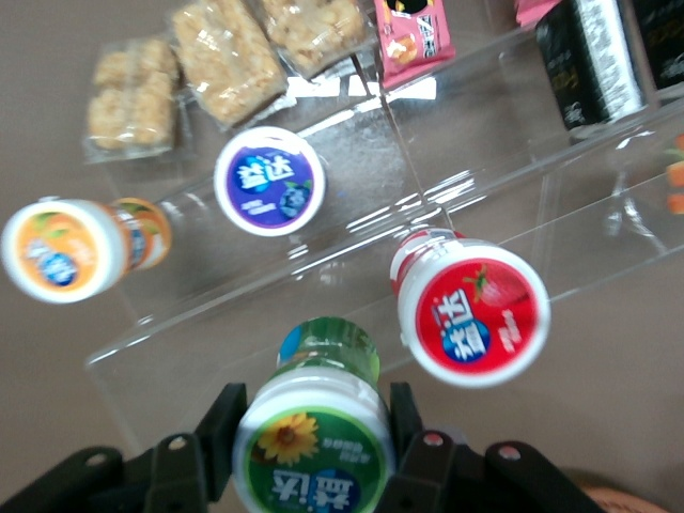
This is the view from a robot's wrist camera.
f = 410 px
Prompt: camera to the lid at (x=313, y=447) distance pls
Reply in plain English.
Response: Along the camera's viewing axis, the lid at (x=313, y=447) is 12.7 cm out.

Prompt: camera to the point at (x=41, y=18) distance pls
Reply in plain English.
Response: Along the camera's viewing axis, the point at (x=41, y=18) is 35.9 cm out.

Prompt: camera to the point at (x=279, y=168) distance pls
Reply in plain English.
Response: Along the camera's viewing axis, the point at (x=279, y=168) is 20.6 cm out.

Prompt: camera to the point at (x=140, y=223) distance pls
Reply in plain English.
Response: Along the camera's viewing axis, the point at (x=140, y=223) is 26.0 cm out.

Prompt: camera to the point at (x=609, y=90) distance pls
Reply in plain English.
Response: Along the camera's viewing axis, the point at (x=609, y=90) is 22.4 cm out.

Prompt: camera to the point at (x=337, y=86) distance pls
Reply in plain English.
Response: Along the camera's viewing axis, the point at (x=337, y=86) is 35.7 cm out.

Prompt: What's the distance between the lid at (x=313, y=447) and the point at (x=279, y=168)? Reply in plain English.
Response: The direct distance between the lid at (x=313, y=447) and the point at (x=279, y=168) works out to 13.2 cm.

